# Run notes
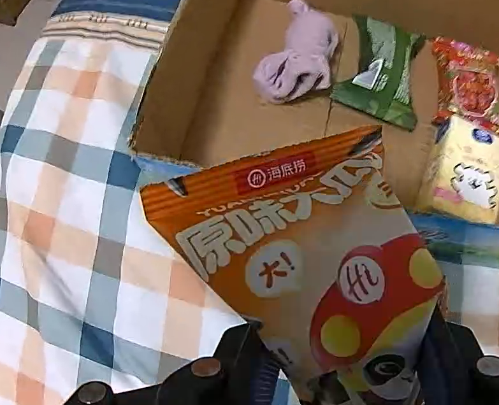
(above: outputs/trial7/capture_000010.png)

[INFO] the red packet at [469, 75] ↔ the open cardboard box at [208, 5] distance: 9.9 inches
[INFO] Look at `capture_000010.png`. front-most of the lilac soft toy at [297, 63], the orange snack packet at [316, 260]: the orange snack packet
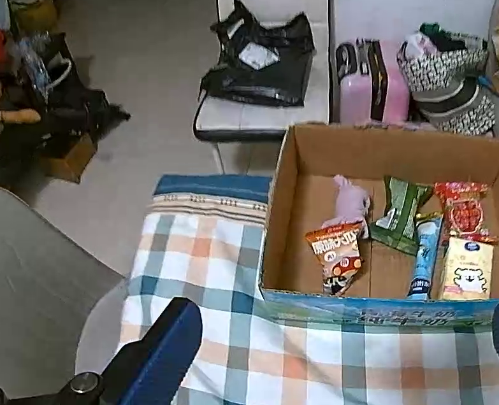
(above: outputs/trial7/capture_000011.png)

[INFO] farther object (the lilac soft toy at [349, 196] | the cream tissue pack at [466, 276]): the lilac soft toy
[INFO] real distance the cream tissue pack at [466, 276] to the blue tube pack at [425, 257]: 2.5 inches
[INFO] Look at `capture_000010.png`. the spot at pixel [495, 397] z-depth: 2.3 inches
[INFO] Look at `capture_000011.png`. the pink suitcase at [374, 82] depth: 43.3 inches
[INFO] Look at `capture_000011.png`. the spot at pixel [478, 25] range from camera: 42.6 inches
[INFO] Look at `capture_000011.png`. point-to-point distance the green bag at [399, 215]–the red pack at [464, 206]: 4.1 inches
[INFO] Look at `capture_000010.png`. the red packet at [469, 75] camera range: 12.6 inches
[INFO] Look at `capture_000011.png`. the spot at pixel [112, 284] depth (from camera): 35.1 inches
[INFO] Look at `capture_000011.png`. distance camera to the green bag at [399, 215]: 19.2 inches
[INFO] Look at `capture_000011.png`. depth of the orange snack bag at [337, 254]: 17.8 inches
